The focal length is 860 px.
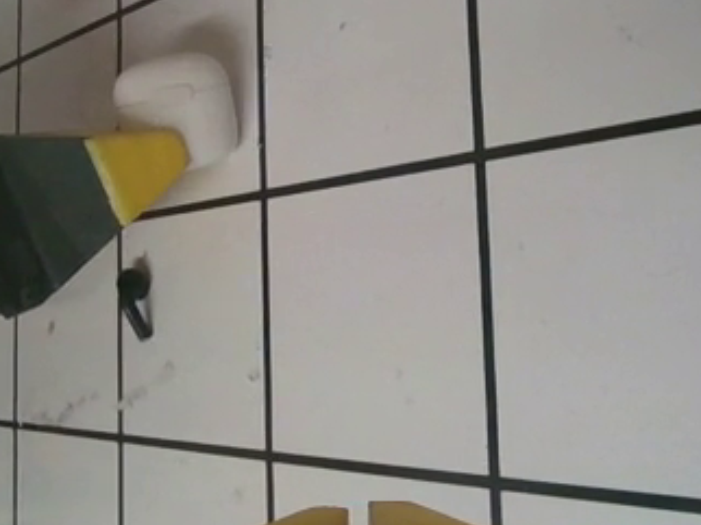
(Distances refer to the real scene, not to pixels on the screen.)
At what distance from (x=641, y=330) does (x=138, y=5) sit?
0.913ft

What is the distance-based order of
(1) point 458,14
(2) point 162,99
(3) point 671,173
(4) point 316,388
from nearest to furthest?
(3) point 671,173
(1) point 458,14
(4) point 316,388
(2) point 162,99

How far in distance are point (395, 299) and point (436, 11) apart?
96mm

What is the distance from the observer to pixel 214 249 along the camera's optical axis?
0.354 metres

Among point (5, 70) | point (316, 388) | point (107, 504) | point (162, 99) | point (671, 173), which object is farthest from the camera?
point (5, 70)

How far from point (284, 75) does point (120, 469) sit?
7.65 inches

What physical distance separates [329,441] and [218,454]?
6.2 centimetres

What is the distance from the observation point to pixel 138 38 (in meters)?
0.396

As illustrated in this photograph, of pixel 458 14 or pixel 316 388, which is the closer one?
pixel 458 14

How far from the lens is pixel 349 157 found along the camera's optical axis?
1.002ft

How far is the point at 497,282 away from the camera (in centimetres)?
26.3

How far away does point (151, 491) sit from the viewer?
1.236 ft

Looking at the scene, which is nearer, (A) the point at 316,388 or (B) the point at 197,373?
(A) the point at 316,388

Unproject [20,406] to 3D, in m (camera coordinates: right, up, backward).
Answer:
(-0.175, -0.076, -0.456)

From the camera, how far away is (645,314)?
23.2 cm

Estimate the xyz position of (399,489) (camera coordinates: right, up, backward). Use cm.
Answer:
(1.6, -7.4, -28.6)

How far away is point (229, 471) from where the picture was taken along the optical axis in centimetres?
34.3

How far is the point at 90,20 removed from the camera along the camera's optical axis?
1.397ft

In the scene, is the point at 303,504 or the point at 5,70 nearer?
the point at 303,504

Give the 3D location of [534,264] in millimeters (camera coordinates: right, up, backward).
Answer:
(54, -1, -255)

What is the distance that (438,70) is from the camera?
0.921 ft

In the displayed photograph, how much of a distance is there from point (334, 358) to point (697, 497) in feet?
0.426

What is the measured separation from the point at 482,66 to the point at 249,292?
13.0cm
